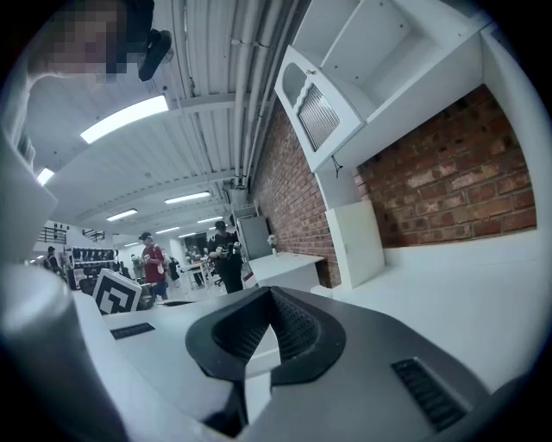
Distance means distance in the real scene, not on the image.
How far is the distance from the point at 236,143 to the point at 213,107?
0.619 metres

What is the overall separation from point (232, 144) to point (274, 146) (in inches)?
44.19

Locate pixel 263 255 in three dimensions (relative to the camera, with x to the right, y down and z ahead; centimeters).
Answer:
(-21.5, 61.3, 238.7)

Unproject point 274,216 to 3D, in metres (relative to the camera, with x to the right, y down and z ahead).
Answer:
(-0.005, -0.100, 2.155)

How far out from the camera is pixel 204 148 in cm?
202.0

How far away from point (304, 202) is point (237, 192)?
9.125ft

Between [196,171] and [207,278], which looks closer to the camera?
[196,171]

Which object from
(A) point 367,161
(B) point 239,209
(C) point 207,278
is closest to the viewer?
(A) point 367,161

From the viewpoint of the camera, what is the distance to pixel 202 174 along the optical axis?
2.732m

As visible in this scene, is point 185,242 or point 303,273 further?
point 185,242

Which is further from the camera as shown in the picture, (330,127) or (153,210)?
(153,210)

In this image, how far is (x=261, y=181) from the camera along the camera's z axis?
7.943ft

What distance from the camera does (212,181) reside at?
2.830 metres

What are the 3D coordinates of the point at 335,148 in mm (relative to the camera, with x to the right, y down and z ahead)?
(207, -249, 385)

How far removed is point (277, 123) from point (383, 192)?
4.589 feet

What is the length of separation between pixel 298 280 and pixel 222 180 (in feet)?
10.434

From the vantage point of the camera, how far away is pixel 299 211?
1349mm

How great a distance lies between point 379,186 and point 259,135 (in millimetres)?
1873

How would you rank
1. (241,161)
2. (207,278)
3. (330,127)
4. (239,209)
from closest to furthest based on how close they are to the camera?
(330,127) < (241,161) < (239,209) < (207,278)

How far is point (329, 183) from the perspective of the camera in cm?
54.1

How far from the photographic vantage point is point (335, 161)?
0.423 m

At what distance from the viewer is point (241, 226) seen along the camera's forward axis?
2.409 metres

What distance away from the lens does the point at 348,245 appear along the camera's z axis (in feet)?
1.453
